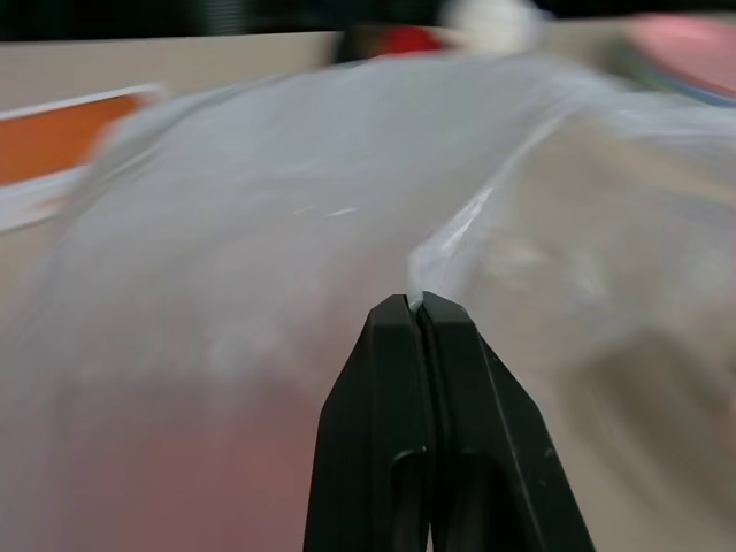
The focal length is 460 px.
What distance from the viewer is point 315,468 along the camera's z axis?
0.055 metres

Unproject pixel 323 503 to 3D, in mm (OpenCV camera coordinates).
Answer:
(-5, 26, 52)

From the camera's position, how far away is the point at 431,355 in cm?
6.9

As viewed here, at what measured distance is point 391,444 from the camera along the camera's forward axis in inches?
2.18

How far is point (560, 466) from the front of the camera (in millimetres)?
55

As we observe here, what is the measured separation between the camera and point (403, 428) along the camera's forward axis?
5.7cm

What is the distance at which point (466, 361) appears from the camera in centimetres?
6.6

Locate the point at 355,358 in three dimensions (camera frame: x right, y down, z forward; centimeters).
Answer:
(-0.2, 1.3, 7.1)

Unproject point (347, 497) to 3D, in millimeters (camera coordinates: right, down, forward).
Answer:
(-2, 25, 52)

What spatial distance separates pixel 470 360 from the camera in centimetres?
6.6

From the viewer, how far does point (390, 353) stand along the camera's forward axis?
0.222ft

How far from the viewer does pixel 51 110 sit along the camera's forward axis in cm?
34.2
